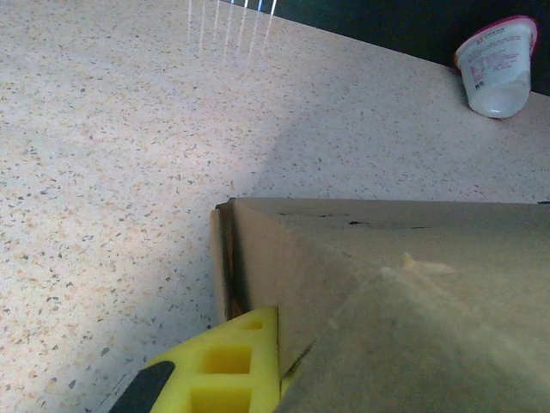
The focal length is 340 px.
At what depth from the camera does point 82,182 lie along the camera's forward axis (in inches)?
8.93

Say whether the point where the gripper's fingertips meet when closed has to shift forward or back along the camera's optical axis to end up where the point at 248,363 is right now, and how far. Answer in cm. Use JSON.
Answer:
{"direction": "back", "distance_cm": 2.2}

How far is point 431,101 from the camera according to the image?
1.380 feet

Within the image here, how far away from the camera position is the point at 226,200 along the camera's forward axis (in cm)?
24.9

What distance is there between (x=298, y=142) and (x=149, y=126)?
12.9cm

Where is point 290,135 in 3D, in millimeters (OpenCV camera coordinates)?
(14, -65, 311)

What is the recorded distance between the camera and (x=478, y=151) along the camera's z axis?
37.8 cm

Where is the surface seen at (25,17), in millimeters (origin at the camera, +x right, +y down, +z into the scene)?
(-240, -181, 318)

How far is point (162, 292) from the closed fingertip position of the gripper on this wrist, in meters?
0.12

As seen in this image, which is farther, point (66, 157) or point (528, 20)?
point (528, 20)

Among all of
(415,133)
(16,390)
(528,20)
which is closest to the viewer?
(16,390)

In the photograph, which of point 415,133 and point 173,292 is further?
point 415,133

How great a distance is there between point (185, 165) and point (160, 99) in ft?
0.27

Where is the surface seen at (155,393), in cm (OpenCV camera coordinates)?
(-2.0, 3.1, 5.4)

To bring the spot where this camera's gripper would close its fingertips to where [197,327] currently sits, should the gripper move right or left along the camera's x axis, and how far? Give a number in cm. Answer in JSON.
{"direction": "left", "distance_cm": 4.5}

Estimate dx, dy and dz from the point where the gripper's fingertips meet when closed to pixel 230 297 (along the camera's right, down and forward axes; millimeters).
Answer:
(-26, 16, 92)

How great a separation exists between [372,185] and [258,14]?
30.2cm

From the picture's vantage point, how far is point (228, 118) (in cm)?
30.4

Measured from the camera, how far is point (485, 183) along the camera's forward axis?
0.34 metres

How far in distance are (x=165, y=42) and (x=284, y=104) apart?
144 millimetres

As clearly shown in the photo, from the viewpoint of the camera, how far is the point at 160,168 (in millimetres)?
251

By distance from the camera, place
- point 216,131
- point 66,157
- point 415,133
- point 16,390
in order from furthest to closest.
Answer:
point 415,133
point 216,131
point 66,157
point 16,390

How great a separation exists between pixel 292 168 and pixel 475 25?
0.38 meters

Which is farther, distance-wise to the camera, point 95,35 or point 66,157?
point 95,35

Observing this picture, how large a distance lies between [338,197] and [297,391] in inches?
9.21

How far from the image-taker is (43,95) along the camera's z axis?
0.27m

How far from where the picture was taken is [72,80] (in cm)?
28.3
